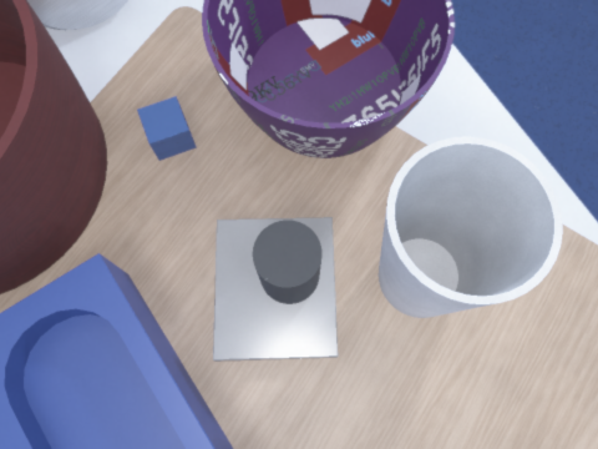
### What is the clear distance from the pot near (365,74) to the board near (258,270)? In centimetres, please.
3.5 cm

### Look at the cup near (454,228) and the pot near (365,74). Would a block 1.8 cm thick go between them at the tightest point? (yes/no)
Yes

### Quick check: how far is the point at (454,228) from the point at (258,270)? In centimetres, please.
10.5 cm

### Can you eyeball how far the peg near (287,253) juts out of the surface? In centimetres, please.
4.5 cm

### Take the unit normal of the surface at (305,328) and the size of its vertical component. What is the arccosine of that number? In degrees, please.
0 deg

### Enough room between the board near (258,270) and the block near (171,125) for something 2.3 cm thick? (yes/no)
Yes

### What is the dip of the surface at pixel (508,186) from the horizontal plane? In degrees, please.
84 deg

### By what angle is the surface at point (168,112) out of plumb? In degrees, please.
90 deg

